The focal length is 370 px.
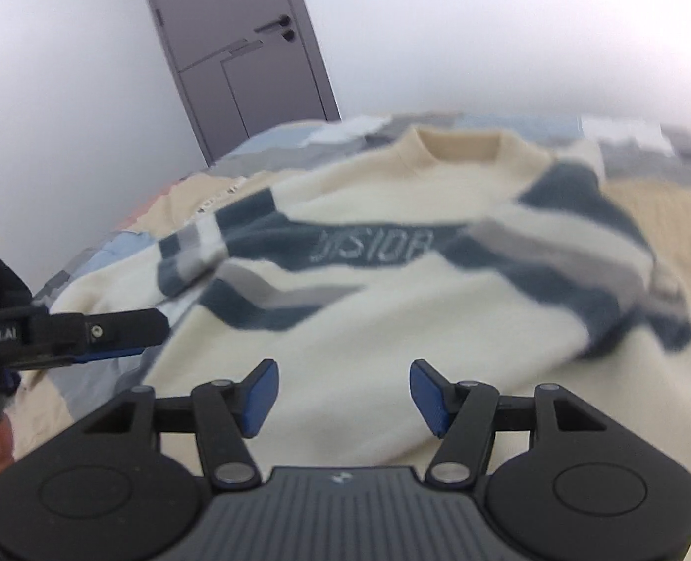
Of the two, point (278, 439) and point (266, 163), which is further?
point (266, 163)

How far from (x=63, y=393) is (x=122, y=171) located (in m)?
1.666

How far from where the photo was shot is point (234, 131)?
1778mm

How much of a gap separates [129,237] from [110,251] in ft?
0.171

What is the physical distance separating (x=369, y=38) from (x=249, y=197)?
1.029 metres

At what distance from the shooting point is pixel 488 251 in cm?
30.0

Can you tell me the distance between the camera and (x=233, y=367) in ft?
0.970

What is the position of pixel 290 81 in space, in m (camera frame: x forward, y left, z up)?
(1.434, 0.238, 0.868)

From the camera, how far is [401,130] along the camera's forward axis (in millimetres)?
737

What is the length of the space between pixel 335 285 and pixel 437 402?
0.825ft

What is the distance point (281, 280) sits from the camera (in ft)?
1.227

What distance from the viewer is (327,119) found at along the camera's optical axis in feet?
4.850

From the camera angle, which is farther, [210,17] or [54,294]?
[210,17]

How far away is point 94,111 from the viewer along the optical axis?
1.398m

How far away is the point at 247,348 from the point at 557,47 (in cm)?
123.4

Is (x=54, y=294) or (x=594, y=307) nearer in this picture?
(x=594, y=307)

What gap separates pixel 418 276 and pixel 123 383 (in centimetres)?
31.4

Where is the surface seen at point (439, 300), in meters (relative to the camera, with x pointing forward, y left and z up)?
(0.266, -0.069, -0.015)

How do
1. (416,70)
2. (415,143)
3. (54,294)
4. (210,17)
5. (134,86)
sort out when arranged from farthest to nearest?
1. (134,86)
2. (210,17)
3. (416,70)
4. (54,294)
5. (415,143)

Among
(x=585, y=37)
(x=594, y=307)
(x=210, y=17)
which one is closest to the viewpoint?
(x=594, y=307)

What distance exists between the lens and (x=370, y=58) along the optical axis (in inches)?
47.71

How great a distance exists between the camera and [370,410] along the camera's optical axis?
226 mm

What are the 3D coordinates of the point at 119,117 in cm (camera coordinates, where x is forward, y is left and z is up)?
(152.5, 117.2, 85.1)
